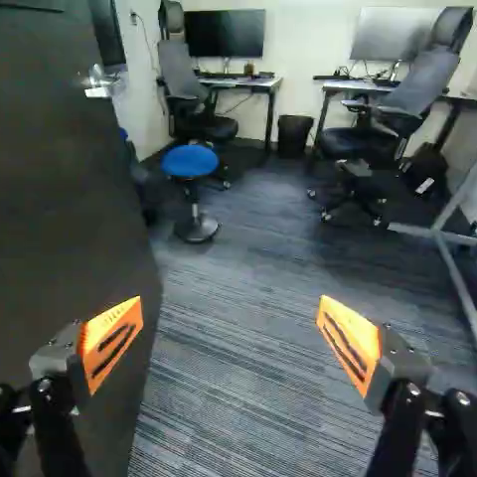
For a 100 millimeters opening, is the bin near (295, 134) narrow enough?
No.
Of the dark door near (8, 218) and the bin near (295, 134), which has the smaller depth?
dark door
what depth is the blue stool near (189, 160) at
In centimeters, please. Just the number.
133.5
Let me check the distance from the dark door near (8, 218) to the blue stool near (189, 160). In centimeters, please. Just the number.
107.6
